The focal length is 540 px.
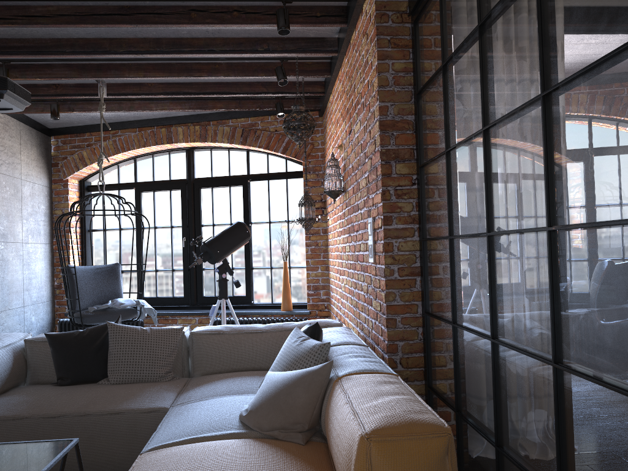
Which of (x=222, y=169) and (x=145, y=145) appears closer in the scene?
(x=145, y=145)

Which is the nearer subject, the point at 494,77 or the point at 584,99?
the point at 584,99

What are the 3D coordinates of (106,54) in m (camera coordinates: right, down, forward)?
(-1.49, -1.32, 3.90)

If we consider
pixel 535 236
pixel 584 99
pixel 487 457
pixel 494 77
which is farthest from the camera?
pixel 487 457

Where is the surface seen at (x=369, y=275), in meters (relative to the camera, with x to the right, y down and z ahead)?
(0.34, 0.22, 3.28)

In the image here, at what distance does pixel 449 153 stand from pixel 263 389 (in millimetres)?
1323

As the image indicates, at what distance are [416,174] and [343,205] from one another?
4.97 ft

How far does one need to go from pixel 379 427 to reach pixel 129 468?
5.83 feet

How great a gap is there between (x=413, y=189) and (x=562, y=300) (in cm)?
144

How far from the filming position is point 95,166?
6.49 meters

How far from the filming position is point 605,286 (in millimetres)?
1277

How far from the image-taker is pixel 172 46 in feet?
12.9

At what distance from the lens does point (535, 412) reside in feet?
5.40

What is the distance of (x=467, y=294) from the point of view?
2186mm

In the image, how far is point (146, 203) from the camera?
4310 cm

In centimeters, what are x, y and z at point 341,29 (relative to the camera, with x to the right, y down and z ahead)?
(19, -147, 380)

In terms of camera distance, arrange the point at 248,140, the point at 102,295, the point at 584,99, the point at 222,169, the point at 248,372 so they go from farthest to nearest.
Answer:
1. the point at 222,169
2. the point at 248,140
3. the point at 102,295
4. the point at 248,372
5. the point at 584,99

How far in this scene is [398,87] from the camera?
285 centimetres

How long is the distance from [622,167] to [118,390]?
2.78 m

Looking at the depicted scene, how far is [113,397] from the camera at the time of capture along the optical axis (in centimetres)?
296

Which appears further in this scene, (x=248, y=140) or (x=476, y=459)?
(x=248, y=140)

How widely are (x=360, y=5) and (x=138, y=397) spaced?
100 inches

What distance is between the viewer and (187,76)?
14.6 ft
